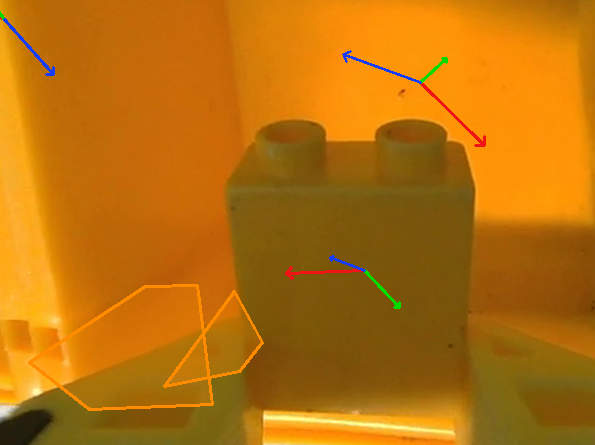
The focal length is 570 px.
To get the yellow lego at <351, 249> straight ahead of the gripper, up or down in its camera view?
Up

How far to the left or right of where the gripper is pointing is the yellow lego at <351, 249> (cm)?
0.1 centimetres left

